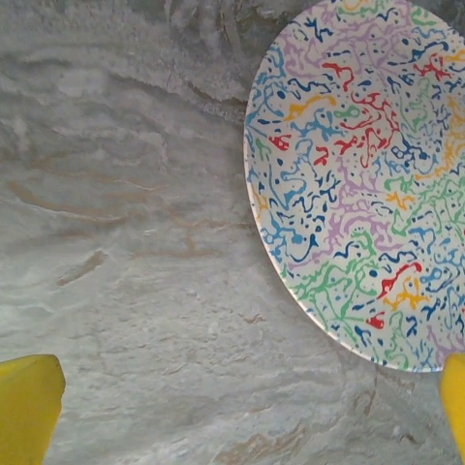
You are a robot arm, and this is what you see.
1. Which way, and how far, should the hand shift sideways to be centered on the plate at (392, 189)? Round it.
About 9 cm to the right, I think.
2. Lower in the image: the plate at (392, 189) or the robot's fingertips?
In the image, the robot's fingertips appear lower than the plate at (392, 189).
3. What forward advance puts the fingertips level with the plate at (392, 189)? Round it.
17 cm from the fingertips.
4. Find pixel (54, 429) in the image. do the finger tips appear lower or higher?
In the image, the finger tips appear higher than pixel (54, 429).
